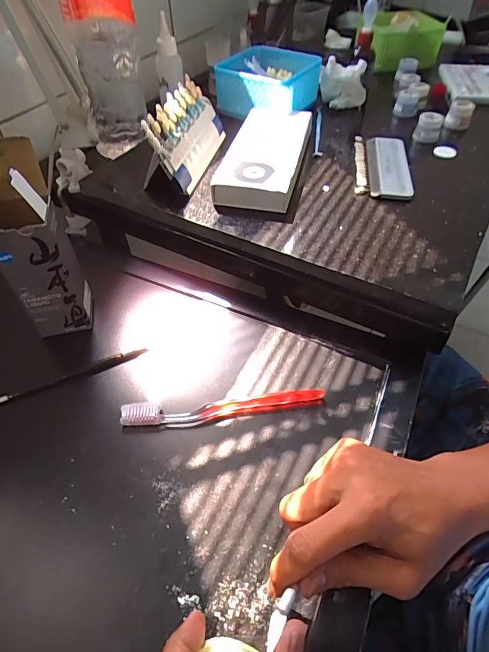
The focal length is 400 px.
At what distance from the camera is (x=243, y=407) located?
373 mm

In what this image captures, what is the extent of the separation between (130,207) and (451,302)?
37.4 cm

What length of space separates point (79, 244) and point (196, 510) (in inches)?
15.14

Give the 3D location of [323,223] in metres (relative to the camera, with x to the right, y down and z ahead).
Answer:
(0.089, -0.115, 0.445)

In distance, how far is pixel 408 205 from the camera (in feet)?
1.512

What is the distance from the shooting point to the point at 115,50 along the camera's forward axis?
0.501 m

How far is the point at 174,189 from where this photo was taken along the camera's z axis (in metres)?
0.473

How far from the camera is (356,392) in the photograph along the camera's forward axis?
388mm

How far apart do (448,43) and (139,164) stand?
28.70 inches

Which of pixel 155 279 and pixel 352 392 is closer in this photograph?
pixel 352 392

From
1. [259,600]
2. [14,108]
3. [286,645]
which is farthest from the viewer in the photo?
[14,108]

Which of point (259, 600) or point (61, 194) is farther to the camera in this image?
point (61, 194)

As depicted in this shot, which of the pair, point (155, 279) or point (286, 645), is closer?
point (286, 645)

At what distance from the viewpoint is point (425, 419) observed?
0.547 metres

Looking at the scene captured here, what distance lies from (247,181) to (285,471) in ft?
1.024

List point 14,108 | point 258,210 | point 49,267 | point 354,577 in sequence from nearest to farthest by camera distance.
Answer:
point 354,577, point 49,267, point 258,210, point 14,108

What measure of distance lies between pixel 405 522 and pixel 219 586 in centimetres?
14.2

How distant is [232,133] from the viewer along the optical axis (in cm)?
60.9

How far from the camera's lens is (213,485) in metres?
0.332

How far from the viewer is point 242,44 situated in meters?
0.721

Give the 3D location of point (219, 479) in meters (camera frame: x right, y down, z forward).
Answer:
(-0.021, 0.130, 0.335)

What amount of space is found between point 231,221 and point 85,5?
28.8 centimetres

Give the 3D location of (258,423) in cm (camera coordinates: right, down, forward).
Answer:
(1.3, 9.1, 36.8)
